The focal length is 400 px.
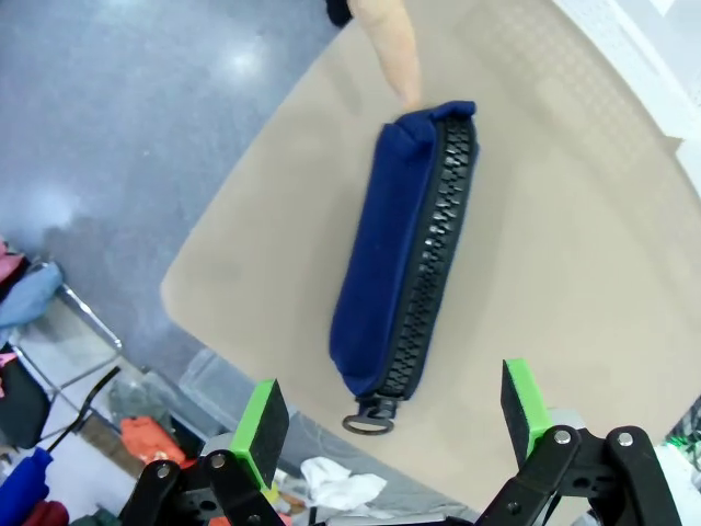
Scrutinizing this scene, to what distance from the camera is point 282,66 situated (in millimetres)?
1118

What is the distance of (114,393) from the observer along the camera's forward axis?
1.288 metres

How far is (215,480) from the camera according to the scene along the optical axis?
0.085 m

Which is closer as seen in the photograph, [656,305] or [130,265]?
[656,305]

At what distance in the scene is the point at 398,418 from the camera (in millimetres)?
363

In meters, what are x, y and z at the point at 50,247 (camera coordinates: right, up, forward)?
(-1.220, 0.089, 1.278)

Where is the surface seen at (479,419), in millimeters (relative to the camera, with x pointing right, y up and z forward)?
(126, -150, 365)

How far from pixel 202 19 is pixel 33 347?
1583 millimetres

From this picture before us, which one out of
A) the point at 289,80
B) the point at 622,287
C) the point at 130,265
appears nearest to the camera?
the point at 622,287

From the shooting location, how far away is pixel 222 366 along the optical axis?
4.464 ft

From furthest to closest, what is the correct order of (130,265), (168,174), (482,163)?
(130,265)
(168,174)
(482,163)

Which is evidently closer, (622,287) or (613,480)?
(613,480)

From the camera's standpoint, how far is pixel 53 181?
120.6 centimetres

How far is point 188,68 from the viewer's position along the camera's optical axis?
1113 mm

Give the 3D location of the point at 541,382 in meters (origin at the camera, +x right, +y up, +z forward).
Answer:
(0.188, -0.113, 0.355)

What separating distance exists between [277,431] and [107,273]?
1.479 metres

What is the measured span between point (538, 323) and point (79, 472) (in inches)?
83.32

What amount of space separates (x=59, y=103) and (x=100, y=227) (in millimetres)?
527

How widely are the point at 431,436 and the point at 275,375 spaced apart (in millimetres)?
166

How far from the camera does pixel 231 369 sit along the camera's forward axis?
1365 mm

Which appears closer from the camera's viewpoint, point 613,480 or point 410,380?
point 613,480

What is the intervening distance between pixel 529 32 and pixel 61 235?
163.3 cm

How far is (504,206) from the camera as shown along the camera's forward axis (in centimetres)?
30.9
